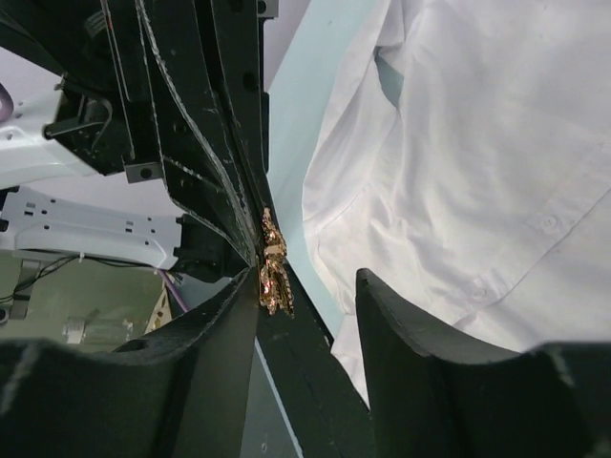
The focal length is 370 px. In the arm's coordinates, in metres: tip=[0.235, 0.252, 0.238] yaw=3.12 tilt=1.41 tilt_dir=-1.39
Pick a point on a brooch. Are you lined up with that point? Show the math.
Brooch: pixel (272, 268)
Going straight down, the gripper lands at: (535, 328)
Offset right in the image ≈ -0.012 m
Offset up in the image ≈ 0.004 m
Image right, in the arm's axes = (cos(yaw), sin(yaw)) = (cos(3.12), sin(3.12)) = (-1.000, 0.022)
Image up, in the arm's axes = (-sin(yaw), cos(yaw)) = (-0.022, -1.000)
Move = offset right × image right + offset up × image up = -0.012 × (-1.000, 0.022) + 0.004 × (-0.022, -1.000) = (0.012, -0.004) m
New position = tip + move = (0.235, 0.252) + (0.012, -0.004) = (0.247, 0.248) m
Distance to move = √(0.012² + (-0.004)²) = 0.013 m
Lined up (within 0.02 m)? 0.013 < 0.02, so yes
